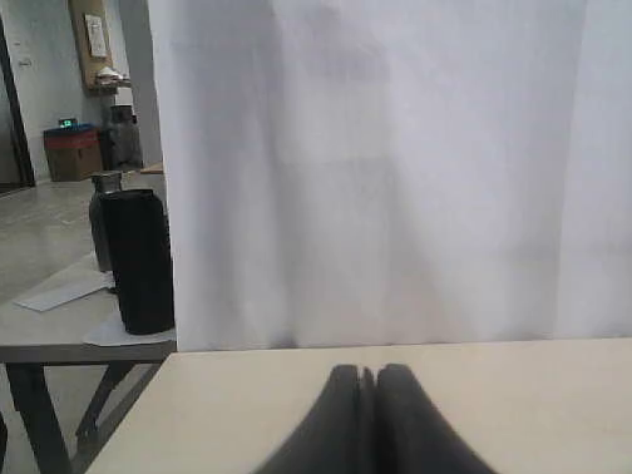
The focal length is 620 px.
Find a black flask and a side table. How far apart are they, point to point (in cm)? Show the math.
Black flask: pixel (141, 257), depth ≈ 78.1 cm
Side table: pixel (55, 331), depth ≈ 84.0 cm
Gap across the image ≈ 16.8 cm
Depth gap = 84.0 − 78.1 = 5.9 cm
Total distance = √(gap across the image² + depth gap²) = √(16.8² + 5.9²) = 17.8 cm
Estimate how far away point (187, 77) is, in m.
0.634
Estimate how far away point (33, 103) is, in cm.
427.4
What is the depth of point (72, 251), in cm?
326.3
